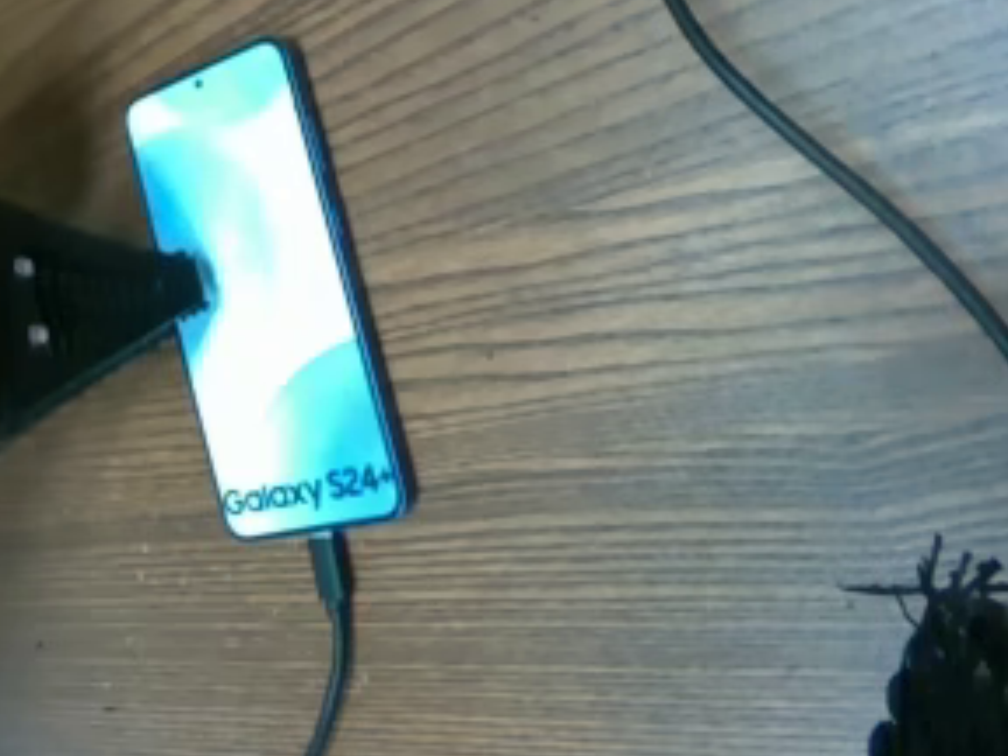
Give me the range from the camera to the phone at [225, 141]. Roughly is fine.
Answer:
Roughly 38 centimeters.
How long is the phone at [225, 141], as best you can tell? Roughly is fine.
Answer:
Around 16 centimeters, longest side.
